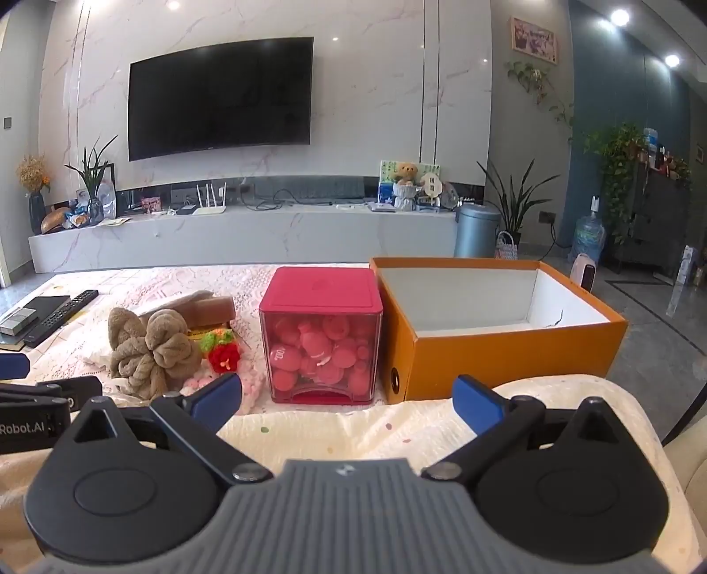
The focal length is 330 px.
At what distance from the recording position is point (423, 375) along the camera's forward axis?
0.271 meters

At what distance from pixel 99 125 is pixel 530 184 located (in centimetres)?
304.5

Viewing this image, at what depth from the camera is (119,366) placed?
30.6cm

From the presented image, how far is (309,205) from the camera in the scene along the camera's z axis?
191.0 centimetres

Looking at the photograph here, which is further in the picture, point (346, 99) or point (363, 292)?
point (346, 99)

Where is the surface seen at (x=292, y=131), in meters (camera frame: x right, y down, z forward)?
(-0.322, -0.941, 1.698)

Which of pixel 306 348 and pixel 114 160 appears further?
pixel 114 160

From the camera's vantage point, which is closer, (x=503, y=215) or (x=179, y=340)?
(x=179, y=340)

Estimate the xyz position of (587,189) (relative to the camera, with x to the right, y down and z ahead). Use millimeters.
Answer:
(1865, -848, 2010)

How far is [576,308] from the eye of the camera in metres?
0.384

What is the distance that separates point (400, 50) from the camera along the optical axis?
5.243 feet

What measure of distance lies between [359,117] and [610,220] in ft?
6.832

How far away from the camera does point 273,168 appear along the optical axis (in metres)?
1.875

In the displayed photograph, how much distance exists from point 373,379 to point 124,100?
2.350 meters

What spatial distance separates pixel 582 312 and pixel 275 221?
1.640m

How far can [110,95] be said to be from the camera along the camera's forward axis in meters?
1.461

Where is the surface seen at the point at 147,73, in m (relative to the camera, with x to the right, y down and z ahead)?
(-1.239, -1.377, 1.397)

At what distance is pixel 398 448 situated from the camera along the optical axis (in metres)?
0.184

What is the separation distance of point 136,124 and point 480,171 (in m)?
2.249

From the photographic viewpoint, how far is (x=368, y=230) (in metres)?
1.846

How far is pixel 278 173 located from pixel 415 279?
169.4cm
